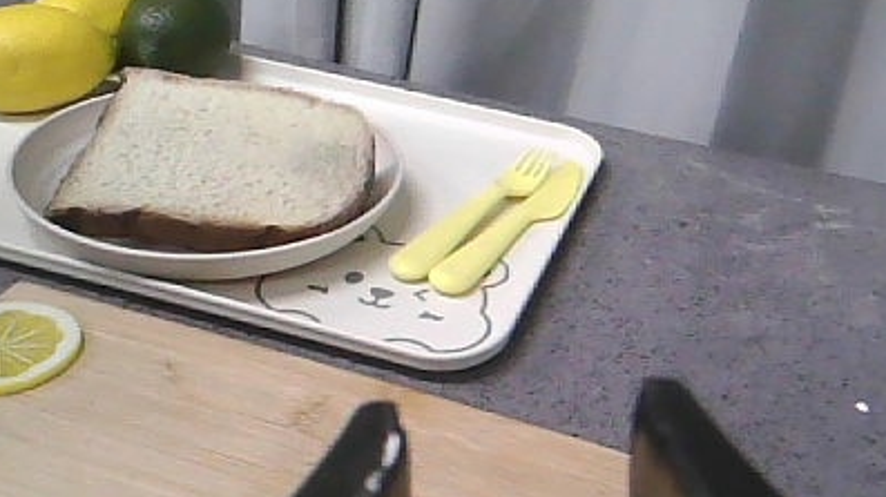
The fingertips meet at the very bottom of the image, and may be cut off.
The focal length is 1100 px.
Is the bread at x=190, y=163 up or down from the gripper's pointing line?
Down.

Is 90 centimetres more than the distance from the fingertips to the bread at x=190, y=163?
Yep.

